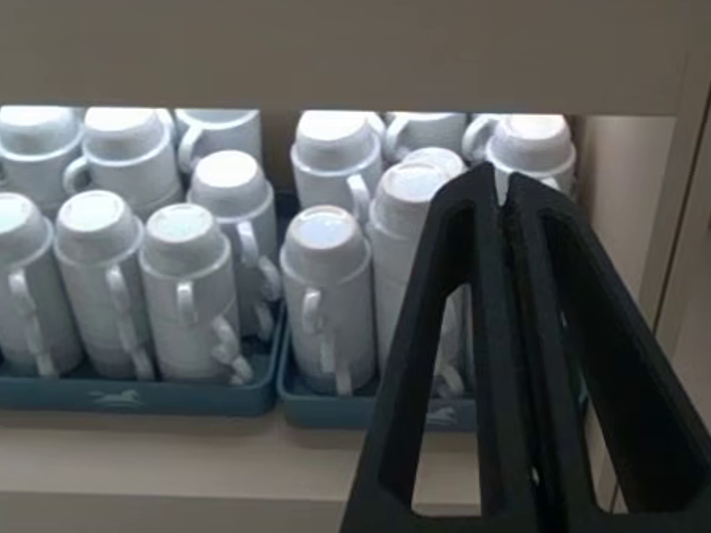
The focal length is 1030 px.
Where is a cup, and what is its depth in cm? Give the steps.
Pixel: (100, 234)
Edges: (65, 291), (142, 284)
Apparent span = √((142 - 65)² + (291 - 284)²) = 77 px
Real span ≈ 6.6 cm
Depth = focal length · real span / apparent span = 1030 · 6.6 / 77 = 88.3 cm
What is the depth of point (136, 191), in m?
0.875
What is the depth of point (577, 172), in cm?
89.6
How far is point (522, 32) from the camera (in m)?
0.525
